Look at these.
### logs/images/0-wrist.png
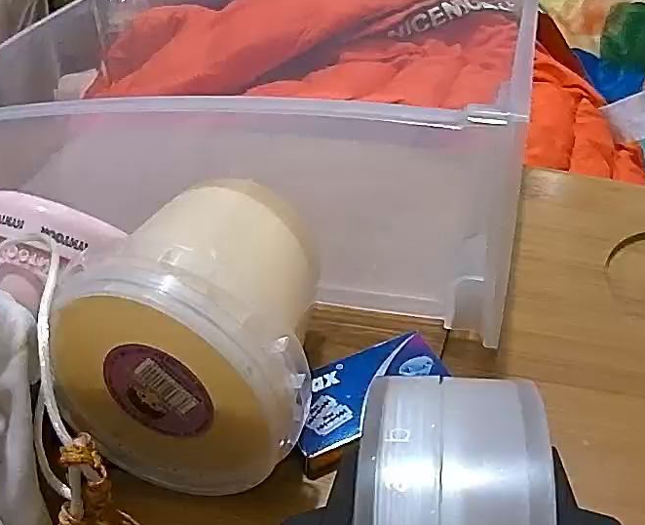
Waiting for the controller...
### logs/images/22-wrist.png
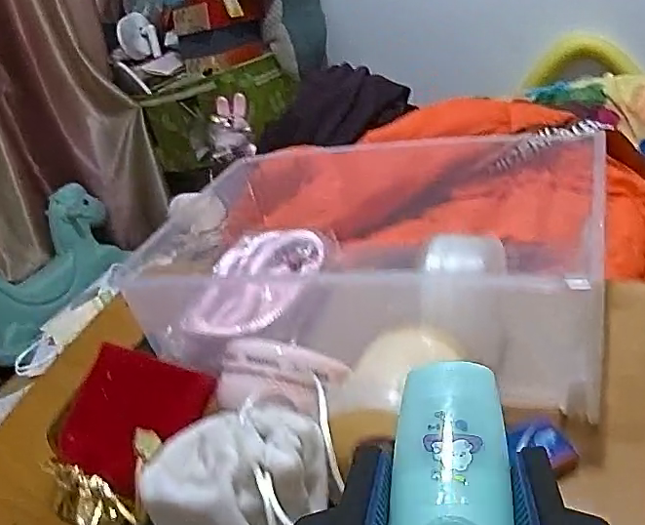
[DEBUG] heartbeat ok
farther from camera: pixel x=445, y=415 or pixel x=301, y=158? pixel x=301, y=158
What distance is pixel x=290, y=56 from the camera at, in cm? 193.4 cm
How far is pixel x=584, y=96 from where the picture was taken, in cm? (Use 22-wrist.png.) 103.8 cm
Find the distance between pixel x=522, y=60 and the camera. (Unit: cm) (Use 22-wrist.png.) 175.8 cm
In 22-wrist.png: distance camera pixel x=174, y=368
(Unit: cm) 27.7 cm
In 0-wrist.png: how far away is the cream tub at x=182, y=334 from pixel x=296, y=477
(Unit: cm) 5.9 cm
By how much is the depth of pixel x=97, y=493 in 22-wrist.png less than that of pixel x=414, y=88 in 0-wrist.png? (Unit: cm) 5.6 cm
